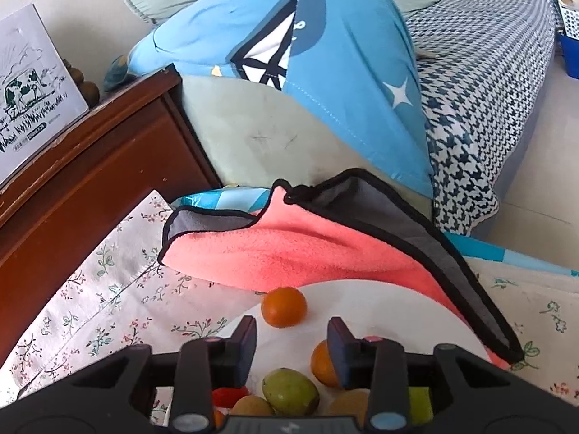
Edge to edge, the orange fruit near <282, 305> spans 3 cm.
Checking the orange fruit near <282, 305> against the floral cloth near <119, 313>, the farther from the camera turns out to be the floral cloth.
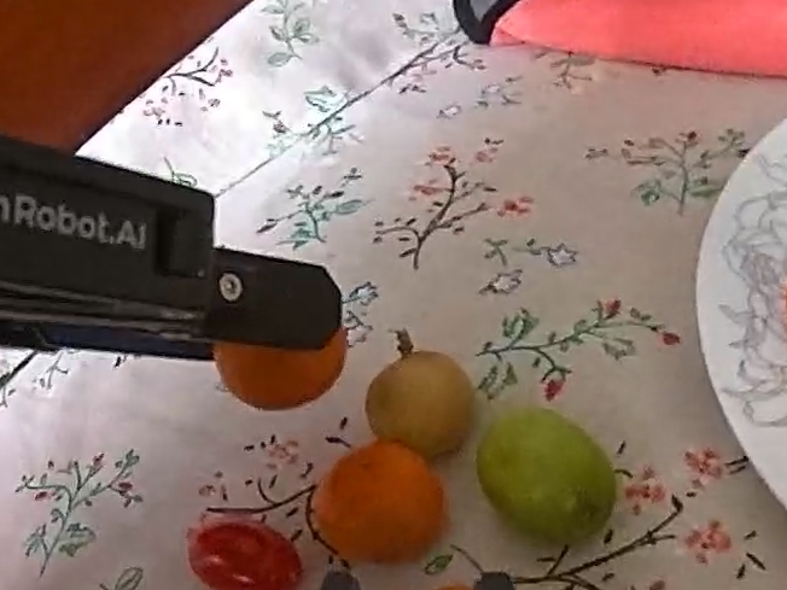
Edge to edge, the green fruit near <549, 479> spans 3 cm.
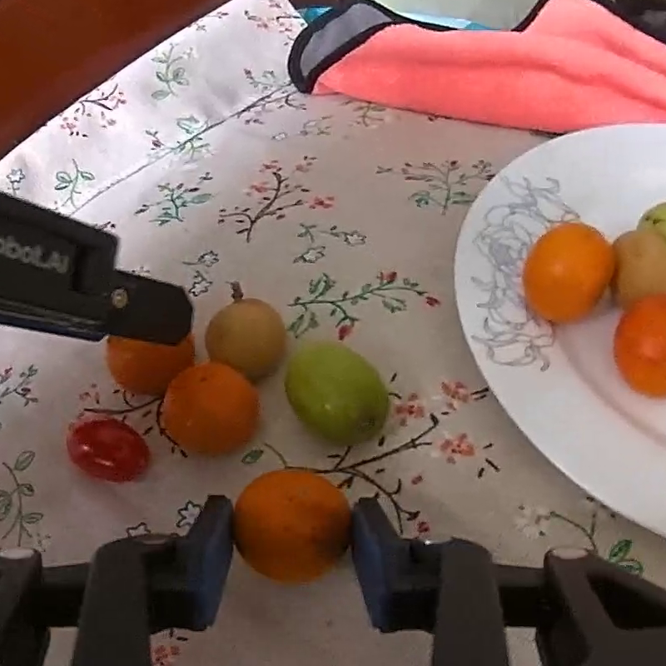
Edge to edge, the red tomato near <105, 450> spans 2 cm.
